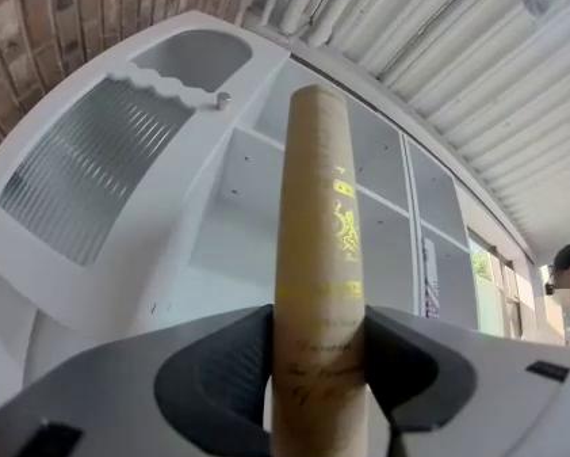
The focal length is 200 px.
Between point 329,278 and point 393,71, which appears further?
point 393,71

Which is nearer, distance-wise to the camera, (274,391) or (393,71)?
(274,391)

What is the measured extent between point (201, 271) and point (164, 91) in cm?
34.7

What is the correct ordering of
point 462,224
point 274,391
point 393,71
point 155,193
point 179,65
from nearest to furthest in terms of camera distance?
point 274,391 < point 155,193 < point 179,65 < point 462,224 < point 393,71

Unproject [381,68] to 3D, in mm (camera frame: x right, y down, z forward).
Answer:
(666, -1152, 1109)

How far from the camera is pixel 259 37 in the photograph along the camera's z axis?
39.5 cm

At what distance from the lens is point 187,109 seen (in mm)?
259

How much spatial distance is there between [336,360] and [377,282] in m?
0.40

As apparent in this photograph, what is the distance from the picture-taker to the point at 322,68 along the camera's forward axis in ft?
3.47

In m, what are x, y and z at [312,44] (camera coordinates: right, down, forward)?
(0.111, -0.939, 0.801)

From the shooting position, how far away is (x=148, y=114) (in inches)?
9.60

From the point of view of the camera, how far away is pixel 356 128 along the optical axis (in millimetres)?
554

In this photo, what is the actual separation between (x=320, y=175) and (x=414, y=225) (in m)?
0.40

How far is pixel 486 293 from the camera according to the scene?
1.71 metres

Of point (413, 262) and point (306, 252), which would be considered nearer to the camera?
point (306, 252)

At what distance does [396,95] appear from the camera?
1218 millimetres

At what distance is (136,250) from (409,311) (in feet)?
1.34

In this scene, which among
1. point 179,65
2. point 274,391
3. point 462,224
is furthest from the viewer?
point 462,224

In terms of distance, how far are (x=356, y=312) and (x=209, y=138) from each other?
266 millimetres

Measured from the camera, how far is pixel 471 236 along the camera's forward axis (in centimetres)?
196.7

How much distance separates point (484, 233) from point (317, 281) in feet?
10.47

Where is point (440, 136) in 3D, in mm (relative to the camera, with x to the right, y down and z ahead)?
(1337, -789, 1354)

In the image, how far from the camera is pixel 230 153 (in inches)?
13.84
